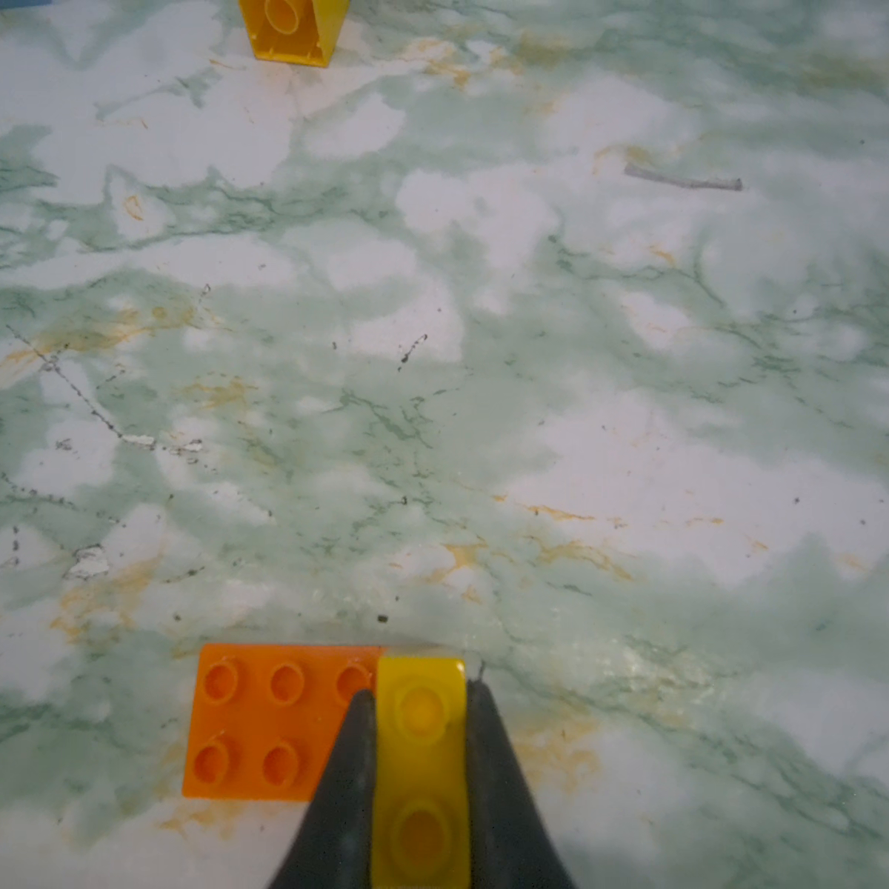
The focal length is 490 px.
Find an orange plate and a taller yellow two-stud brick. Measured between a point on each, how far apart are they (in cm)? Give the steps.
Orange plate: pixel (274, 693), depth ≈ 11.5 cm
Taller yellow two-stud brick: pixel (289, 32), depth ≈ 19.8 cm
Difference across the image ≈ 20.6 cm
Depth difference = 19.8 - 11.5 = 8.3 cm
Distance = sqrt(difference across the image^2 + depth difference^2) = sqrt(20.6^2 + 8.3^2) = 22.2 cm
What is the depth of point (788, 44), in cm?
20.4
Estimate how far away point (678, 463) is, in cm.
14.9
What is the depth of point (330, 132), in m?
0.195
